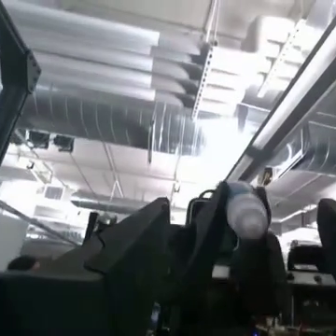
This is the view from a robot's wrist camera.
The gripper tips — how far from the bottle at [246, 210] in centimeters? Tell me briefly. 3.0 cm away.
